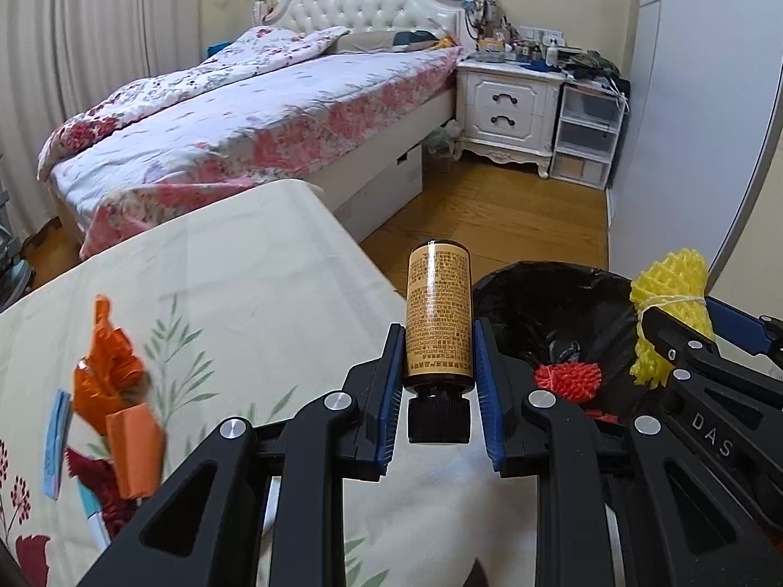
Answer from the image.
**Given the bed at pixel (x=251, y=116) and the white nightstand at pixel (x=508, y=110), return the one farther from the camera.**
the white nightstand

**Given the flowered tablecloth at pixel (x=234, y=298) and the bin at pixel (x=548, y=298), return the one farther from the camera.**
the bin

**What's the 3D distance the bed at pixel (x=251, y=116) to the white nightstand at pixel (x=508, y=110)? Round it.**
approximately 129 centimeters

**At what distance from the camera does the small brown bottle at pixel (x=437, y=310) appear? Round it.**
approximately 11 centimeters

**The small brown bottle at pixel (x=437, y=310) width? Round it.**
approximately 2 centimeters

